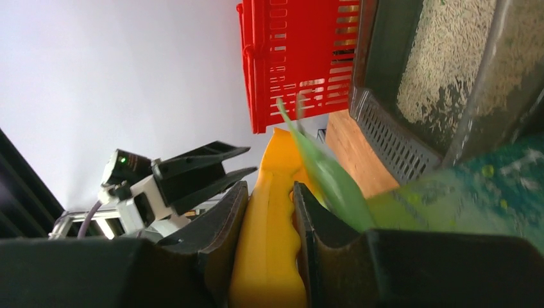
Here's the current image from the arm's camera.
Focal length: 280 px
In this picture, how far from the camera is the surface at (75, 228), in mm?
About 1001 millimetres.
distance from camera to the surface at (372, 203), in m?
0.180 metres.
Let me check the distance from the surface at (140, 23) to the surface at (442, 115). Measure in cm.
My estimate is 66.2 centimetres.
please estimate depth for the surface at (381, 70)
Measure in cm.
I'd say 42.0 centimetres.
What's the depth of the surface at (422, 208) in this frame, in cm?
Roughly 16.1 centimetres.
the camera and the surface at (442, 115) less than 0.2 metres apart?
No
